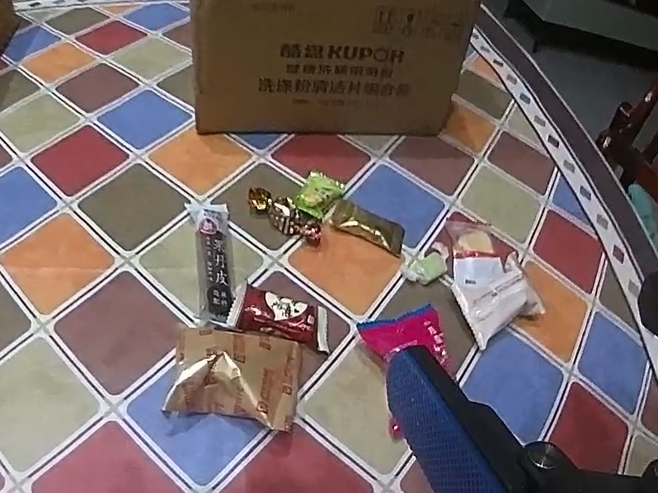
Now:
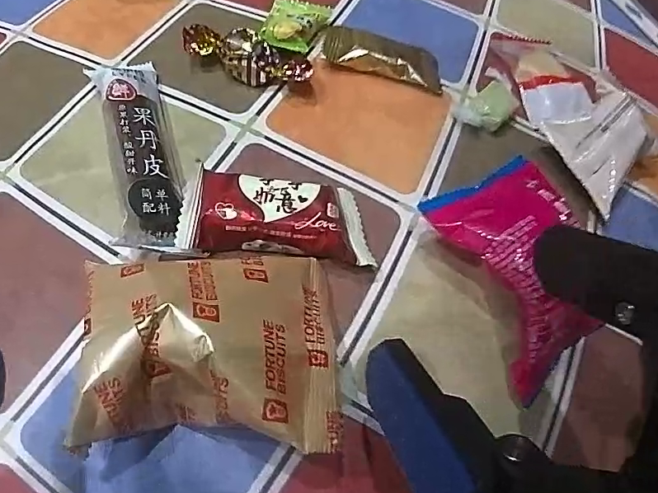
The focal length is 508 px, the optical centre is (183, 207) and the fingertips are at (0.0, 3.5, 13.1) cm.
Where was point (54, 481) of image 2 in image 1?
[143, 433]
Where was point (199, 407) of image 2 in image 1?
[226, 403]
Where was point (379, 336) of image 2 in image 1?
[322, 389]
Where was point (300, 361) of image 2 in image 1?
[278, 390]
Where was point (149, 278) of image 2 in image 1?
[213, 338]
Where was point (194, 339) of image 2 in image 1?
[231, 369]
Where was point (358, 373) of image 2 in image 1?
[307, 404]
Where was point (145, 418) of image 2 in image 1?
[199, 405]
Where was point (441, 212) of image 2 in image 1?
[369, 331]
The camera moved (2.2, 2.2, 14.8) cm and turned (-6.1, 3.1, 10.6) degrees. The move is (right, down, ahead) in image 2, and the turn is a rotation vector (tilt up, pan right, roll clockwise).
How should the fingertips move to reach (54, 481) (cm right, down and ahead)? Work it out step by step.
Same point in image 1: (143, 433)
Lens distortion: large, but it mostly cancels out here
Without the rotation = (143, 433) rotated by (6.1, -3.1, -10.6) degrees = (153, 378)
Shift in y = 378 - 481 = -103 px
Pixels from centre = 378 - 207 = 171 px
Depth = (focal length * move down - pixels from centre * move ahead) / shift = (508 * 2.2 - 171 * 14.8) / (-103) = (1117.6 - 2530.8) / (-103) = -1413.2 / (-103) = 13.7 cm
Right of the camera: about -4.0 cm
Down from the camera: about 8.5 cm
Offset = (right, down, depth) - fingertips = (-4.0, 8.5, 13.7) - (0.0, 3.5, 13.1) = (-4.0, 5.0, 0.6) cm
Between the fingers? no
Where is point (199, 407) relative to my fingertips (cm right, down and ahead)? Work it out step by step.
Same point in image 1: (226, 403)
Lens distortion: too large to triangulate
Estimated depth: about 12.8 cm
Right of the camera: about 0.4 cm
Down from the camera: about 5.3 cm
Offset = (right, down, depth) - fingertips = (0.4, 5.3, 12.8) - (0.0, 3.5, 13.1) = (0.4, 1.8, -0.3) cm
Between the fingers? maybe
